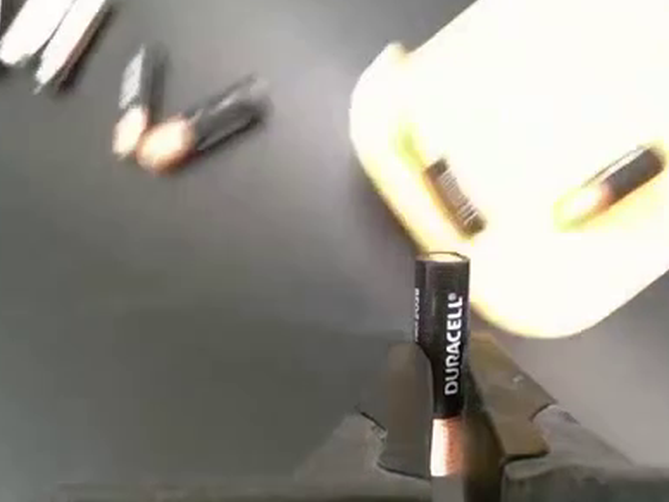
From the viewpoint of this photo, the spot at (381, 344) is 23 centimeters away.
Between the spot at (295, 280) and the spot at (519, 440), the more distant from the lens is the spot at (295, 280).
By my estimate, the spot at (61, 152) is 25 centimeters from the camera.
The distance between the lens and the spot at (299, 230) is 24 centimeters.
The distance between the lens and the spot at (371, 18) is 25 centimeters.
The estimated depth of the spot at (631, 306) from the camera is 22 centimeters.
The spot at (371, 18) and the spot at (381, 344) are 14 centimeters apart.
